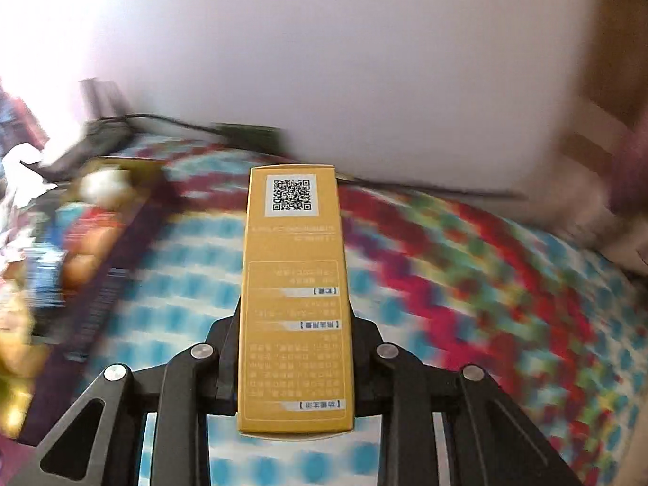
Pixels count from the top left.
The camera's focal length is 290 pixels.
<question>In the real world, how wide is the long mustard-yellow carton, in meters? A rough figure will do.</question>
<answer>approximately 0.03 m</answer>
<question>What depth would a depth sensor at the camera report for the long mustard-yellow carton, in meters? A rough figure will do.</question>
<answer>approximately 0.08 m</answer>
